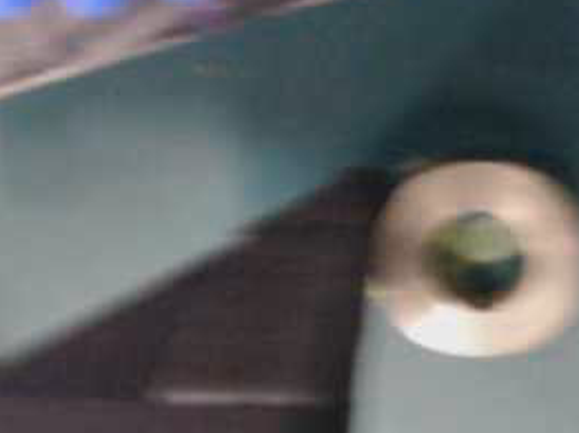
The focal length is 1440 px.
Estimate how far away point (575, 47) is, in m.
0.166
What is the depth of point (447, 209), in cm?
16.9
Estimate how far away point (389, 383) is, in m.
0.180
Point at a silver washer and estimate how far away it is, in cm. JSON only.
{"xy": [517, 194], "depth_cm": 16.9}
